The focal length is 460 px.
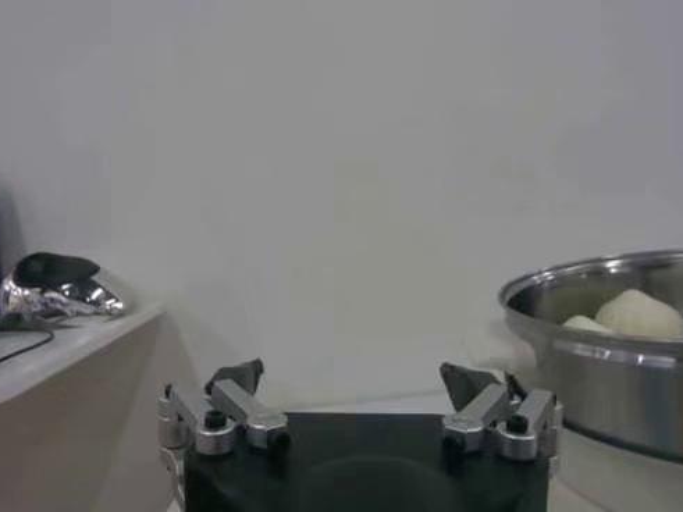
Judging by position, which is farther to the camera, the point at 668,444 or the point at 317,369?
the point at 317,369

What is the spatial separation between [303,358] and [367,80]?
424mm

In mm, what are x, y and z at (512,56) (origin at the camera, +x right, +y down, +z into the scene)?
(243, -283, 649)

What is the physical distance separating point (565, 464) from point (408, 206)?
1.386 feet

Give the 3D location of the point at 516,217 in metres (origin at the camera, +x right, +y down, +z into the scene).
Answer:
(0.254, -0.055, 0.665)

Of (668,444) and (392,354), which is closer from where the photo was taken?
(668,444)

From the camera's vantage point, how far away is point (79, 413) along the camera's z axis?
72.9 cm

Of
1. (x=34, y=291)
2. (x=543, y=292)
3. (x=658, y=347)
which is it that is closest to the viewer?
(x=658, y=347)

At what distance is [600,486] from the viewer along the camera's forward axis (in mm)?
294

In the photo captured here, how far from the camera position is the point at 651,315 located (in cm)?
40.6

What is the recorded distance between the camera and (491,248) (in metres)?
0.671

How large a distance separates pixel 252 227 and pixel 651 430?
0.550 meters

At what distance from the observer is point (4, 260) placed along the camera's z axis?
0.720 m

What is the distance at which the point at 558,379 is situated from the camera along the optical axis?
29.9 cm

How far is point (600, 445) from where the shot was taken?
282mm

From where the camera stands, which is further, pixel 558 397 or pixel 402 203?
pixel 402 203

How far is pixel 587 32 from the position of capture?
0.641 meters

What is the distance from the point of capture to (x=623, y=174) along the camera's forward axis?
650mm

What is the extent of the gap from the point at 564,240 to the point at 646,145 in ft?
0.562

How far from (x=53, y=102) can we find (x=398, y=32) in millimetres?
533

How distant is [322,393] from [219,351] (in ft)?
0.566

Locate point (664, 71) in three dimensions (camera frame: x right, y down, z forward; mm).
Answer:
(449, -256, 635)

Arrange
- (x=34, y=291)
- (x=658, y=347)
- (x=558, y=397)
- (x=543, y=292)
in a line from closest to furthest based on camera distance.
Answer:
(x=658, y=347)
(x=558, y=397)
(x=543, y=292)
(x=34, y=291)
